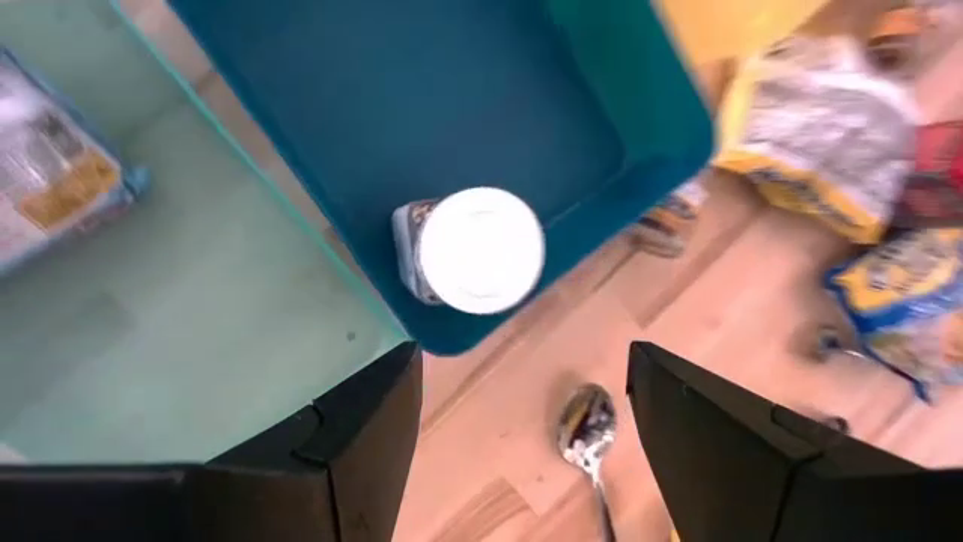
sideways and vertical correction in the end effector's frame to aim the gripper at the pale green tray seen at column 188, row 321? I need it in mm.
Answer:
left: 161 millimetres, down: 50 millimetres
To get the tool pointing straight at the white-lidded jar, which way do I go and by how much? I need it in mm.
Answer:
left: 16 millimetres, up: 9 millimetres
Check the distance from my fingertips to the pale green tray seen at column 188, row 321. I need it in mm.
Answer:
211 millimetres
